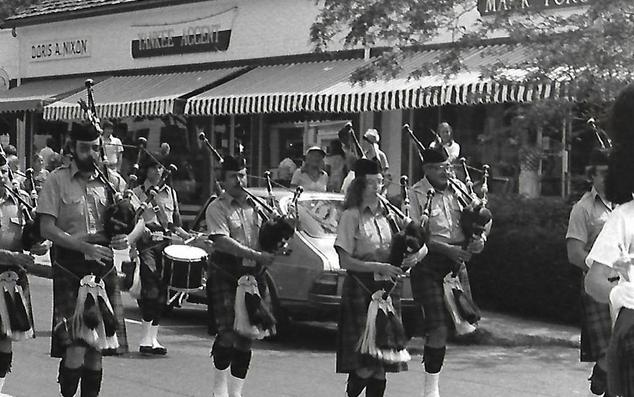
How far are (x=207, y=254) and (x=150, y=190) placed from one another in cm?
260

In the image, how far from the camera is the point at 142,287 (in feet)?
46.4

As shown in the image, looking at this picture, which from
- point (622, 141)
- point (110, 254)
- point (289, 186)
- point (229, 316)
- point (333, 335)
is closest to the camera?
point (622, 141)

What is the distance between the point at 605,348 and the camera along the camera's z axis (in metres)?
9.26

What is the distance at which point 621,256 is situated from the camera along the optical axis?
19.1ft

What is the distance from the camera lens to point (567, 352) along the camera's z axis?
14.9 metres

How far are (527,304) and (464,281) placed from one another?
20.9 ft

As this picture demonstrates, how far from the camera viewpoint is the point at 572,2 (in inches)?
696

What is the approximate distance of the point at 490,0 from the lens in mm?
21807

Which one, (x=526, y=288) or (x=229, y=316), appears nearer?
(x=229, y=316)

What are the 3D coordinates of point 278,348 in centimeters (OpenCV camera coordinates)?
(-39, 151, 1428)

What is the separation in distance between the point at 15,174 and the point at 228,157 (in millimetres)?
2137

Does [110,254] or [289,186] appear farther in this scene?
[289,186]

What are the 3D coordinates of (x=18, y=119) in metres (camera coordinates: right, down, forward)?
(-7.65, -2.04, 36.11)

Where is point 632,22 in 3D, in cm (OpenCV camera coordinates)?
(332, -186, 1539)

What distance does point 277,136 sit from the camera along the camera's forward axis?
28485 millimetres

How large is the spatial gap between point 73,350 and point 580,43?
8553 mm

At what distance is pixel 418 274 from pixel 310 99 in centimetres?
1354

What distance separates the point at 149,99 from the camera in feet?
93.1

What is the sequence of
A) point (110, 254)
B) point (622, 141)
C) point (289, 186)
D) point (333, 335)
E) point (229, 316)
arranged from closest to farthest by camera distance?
point (622, 141)
point (110, 254)
point (229, 316)
point (333, 335)
point (289, 186)

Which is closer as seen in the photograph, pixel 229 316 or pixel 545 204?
pixel 229 316

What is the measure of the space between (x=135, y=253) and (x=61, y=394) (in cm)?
620

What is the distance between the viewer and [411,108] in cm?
2461
